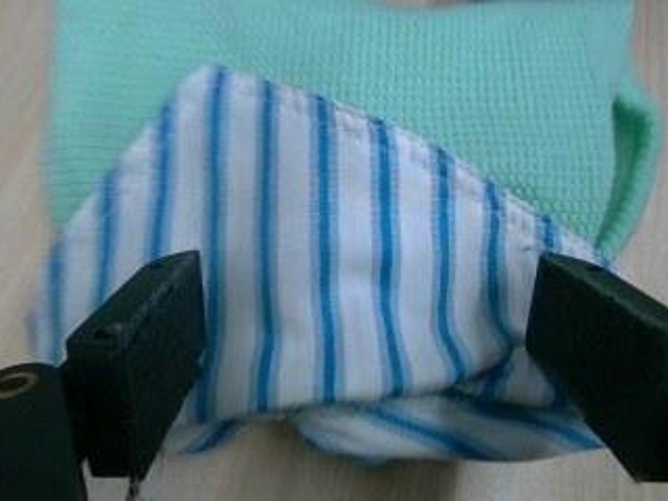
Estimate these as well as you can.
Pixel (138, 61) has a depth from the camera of 0.153 metres.
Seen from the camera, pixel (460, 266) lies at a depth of 0.099 metres.
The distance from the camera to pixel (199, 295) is 0.091 metres.
